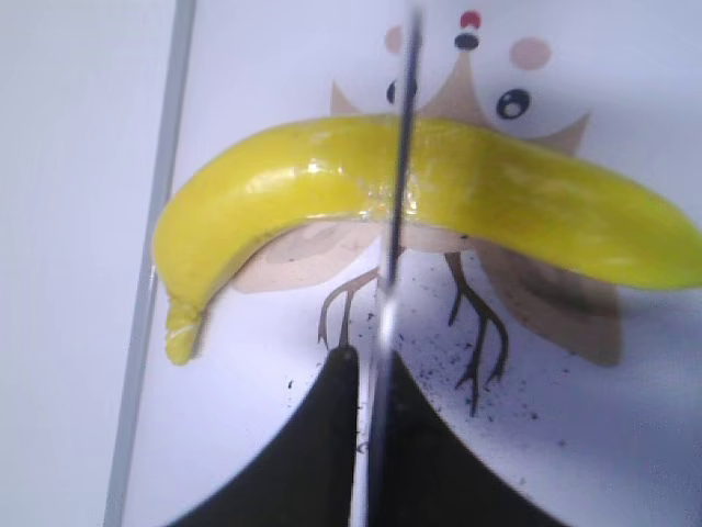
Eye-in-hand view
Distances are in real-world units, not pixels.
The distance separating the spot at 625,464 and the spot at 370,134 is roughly 0.141 meters.
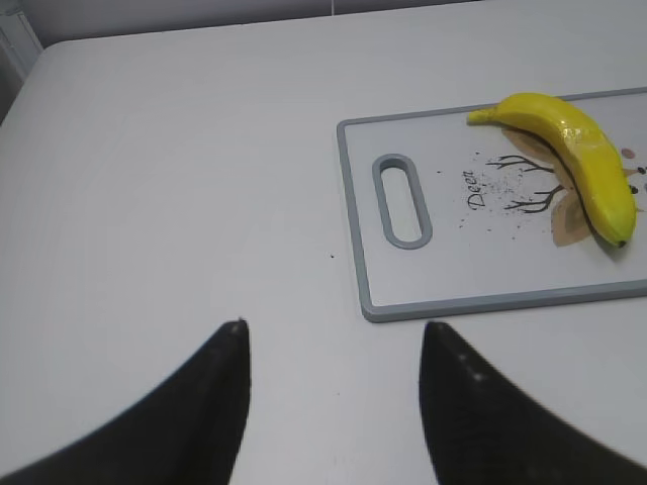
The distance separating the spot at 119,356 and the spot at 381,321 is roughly 0.194 meters.
